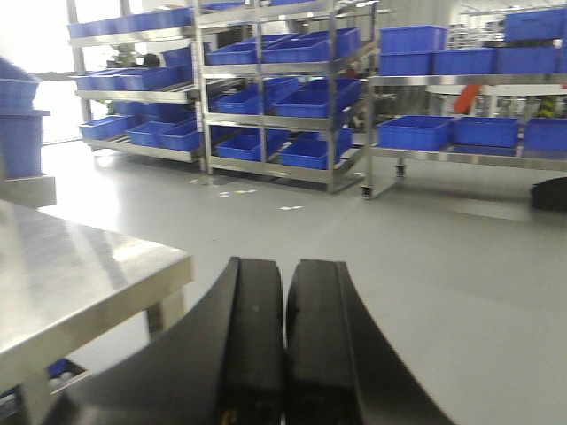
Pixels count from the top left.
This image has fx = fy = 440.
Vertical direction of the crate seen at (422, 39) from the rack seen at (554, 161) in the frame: up
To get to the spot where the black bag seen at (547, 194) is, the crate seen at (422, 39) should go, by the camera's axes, 76 centimeters to the right, 90 centimeters down and 5 centimeters forward.
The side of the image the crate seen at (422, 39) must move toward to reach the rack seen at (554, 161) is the right.
